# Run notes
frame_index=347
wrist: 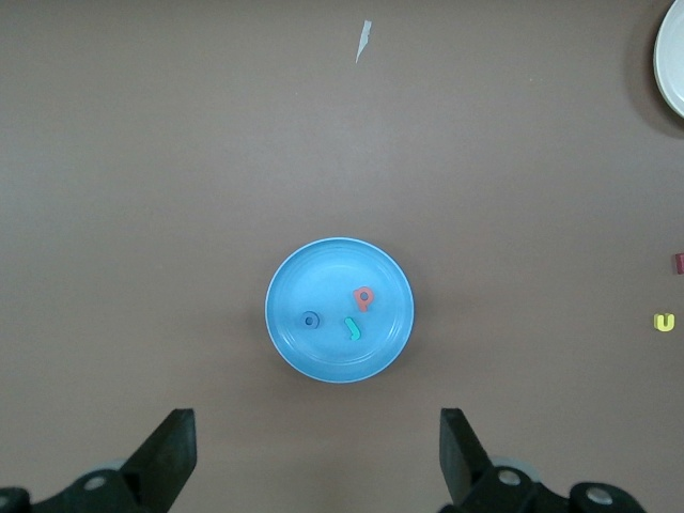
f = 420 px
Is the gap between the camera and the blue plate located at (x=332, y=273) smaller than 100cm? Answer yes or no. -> yes
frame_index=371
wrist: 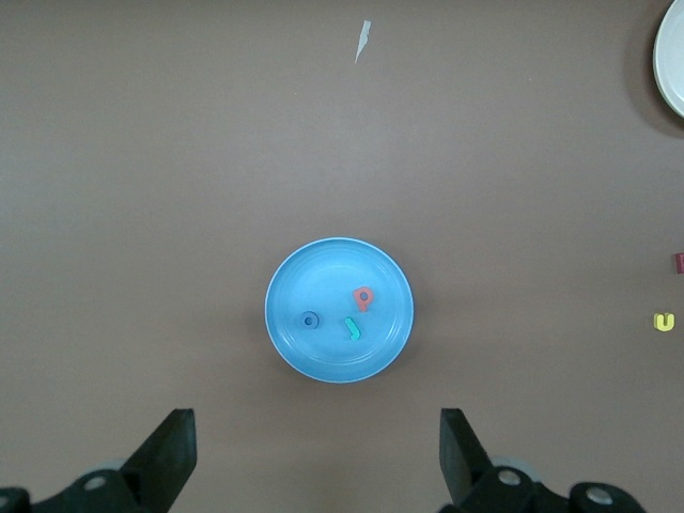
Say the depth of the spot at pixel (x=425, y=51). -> 53.8cm
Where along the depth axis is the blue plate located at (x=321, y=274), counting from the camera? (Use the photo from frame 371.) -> 56.4cm
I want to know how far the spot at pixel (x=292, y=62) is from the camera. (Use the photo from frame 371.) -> 54.0cm
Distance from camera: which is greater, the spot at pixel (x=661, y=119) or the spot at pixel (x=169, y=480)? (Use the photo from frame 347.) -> the spot at pixel (x=661, y=119)
